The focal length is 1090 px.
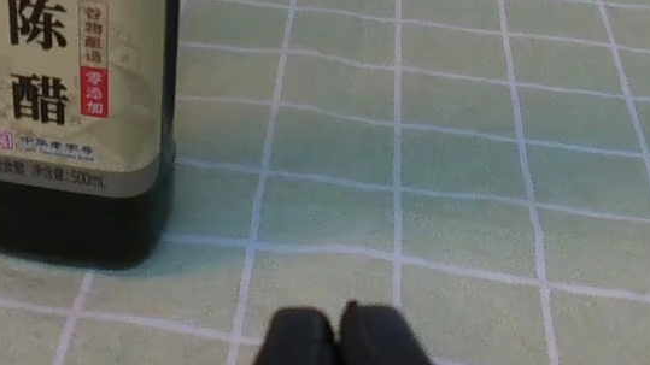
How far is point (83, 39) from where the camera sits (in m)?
0.296

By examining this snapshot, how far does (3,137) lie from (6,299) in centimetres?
5.4

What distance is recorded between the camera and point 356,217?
39.0cm

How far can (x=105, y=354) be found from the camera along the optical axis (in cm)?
32.8

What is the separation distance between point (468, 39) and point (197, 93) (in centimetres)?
13.3

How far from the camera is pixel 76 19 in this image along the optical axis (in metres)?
0.292

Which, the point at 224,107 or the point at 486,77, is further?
the point at 486,77

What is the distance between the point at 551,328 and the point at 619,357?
0.022 metres

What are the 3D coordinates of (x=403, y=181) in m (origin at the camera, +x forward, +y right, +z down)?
(0.409, 0.029, -0.001)

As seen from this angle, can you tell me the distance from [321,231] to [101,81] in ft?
0.354

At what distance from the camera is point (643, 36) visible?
514mm

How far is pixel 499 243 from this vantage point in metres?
0.388

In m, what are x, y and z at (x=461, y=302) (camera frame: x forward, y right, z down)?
(0.363, 0.045, 0.039)

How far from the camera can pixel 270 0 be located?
0.502 metres

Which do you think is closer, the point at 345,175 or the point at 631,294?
the point at 631,294

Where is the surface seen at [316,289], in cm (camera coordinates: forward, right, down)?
(35.9, -0.3, 3.5)

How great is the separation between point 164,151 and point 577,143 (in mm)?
181

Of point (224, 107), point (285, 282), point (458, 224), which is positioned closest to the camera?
point (285, 282)

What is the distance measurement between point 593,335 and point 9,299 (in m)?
0.186

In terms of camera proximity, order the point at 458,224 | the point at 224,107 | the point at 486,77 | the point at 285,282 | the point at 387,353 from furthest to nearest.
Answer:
the point at 486,77
the point at 224,107
the point at 458,224
the point at 285,282
the point at 387,353

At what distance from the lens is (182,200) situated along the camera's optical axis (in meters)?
0.387

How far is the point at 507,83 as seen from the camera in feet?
1.538
